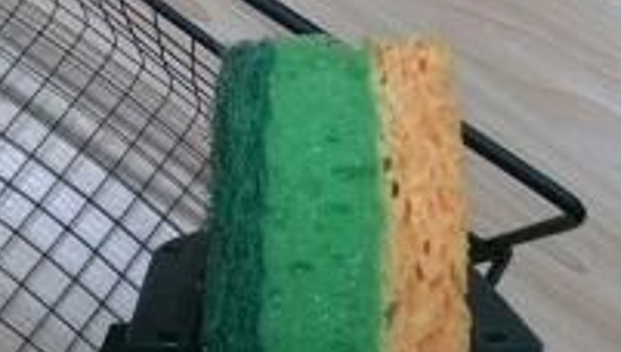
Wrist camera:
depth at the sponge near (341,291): 7 centimeters
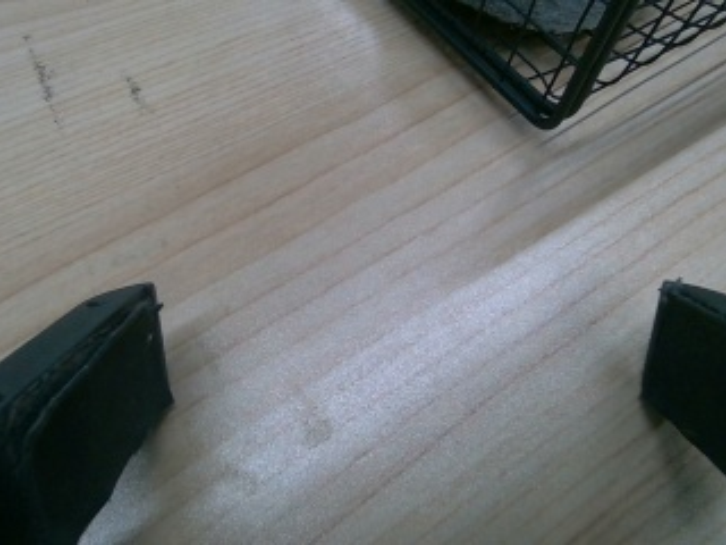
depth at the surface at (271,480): 9 centimeters
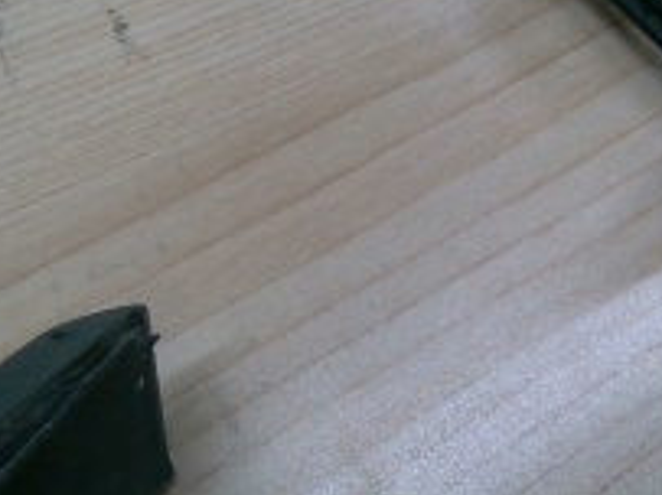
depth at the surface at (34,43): 14 centimeters
